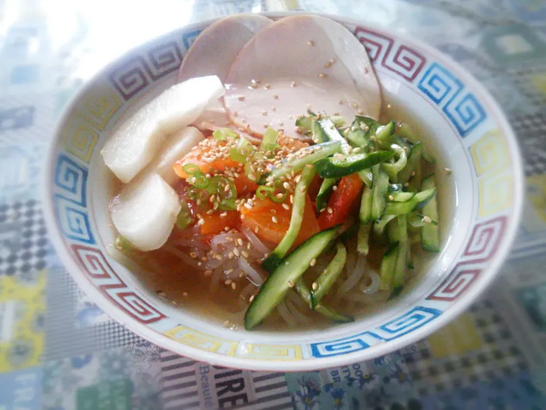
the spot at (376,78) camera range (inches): 13.4
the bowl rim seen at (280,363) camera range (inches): 8.8
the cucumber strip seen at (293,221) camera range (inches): 10.3
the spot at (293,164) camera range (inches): 10.7
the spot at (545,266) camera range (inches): 11.4
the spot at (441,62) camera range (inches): 12.3
